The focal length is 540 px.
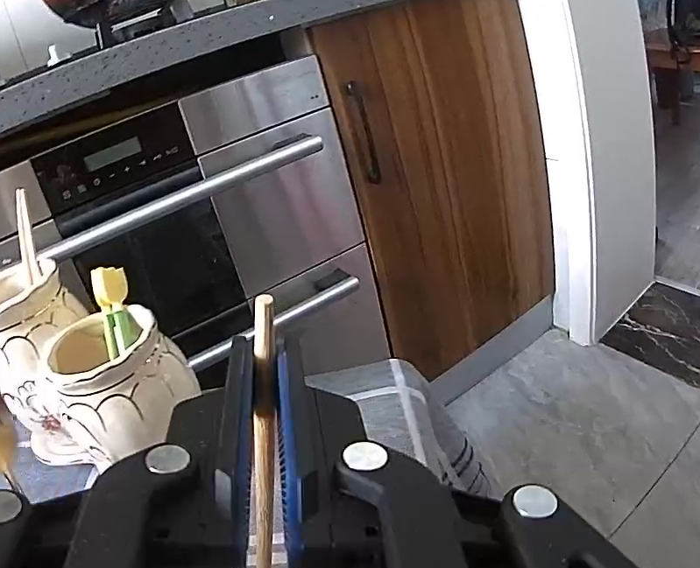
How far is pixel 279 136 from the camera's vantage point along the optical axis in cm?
67.0

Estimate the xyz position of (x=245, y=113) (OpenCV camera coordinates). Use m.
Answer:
(-0.127, -0.212, 0.637)

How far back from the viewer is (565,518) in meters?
0.07

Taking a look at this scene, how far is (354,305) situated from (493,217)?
0.31m

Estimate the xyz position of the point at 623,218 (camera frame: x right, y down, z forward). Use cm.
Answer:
(57.0, -11.8, 100.8)

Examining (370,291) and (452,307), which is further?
(452,307)

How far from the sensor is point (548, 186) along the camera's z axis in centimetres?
99.8

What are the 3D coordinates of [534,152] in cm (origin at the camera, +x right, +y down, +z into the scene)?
(35.5, -23.6, 95.6)

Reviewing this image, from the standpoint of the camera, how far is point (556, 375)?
3.409 feet

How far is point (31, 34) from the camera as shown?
0.88 meters

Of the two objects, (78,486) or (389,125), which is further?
(389,125)

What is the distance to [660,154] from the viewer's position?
1775 millimetres

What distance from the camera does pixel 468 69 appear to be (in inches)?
31.88

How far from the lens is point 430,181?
2.723 feet

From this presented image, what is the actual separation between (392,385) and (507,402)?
706 mm

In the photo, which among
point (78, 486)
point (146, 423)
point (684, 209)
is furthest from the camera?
point (684, 209)

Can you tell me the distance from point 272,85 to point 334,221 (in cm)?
21.1

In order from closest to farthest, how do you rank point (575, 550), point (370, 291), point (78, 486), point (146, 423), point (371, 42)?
point (575, 550), point (146, 423), point (78, 486), point (371, 42), point (370, 291)

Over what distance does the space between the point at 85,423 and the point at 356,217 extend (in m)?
0.55

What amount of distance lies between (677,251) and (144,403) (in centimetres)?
139.9

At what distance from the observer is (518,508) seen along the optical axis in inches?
2.95

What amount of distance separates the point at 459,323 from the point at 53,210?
0.70m

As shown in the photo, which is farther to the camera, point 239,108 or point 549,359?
point 549,359
